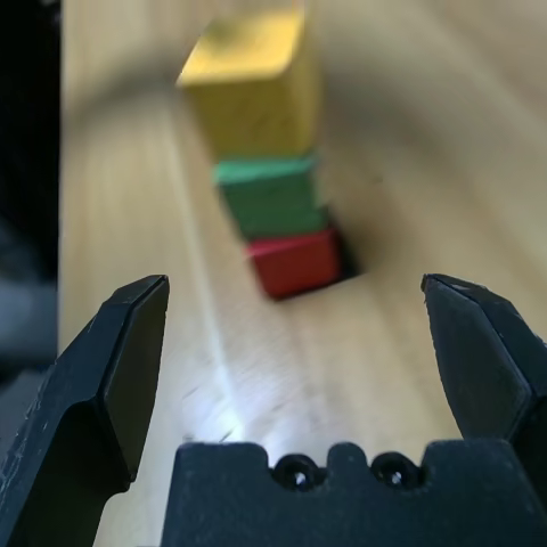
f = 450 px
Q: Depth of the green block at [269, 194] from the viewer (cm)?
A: From where the picture was taken, the green block at [269, 194] is about 18.4 cm away.
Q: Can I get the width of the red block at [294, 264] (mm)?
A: The width of the red block at [294, 264] is 40 mm.
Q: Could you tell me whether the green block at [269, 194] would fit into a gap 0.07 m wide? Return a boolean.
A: true
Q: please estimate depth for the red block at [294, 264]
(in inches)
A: Along the camera's viewing axis, the red block at [294, 264] is 8.5 in out.
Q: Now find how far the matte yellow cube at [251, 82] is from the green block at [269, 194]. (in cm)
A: The straight-line distance between the green block at [269, 194] and the matte yellow cube at [251, 82] is 4.6 cm.
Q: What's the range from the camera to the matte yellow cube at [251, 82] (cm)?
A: The matte yellow cube at [251, 82] lies at roughly 15.2 cm from the camera.
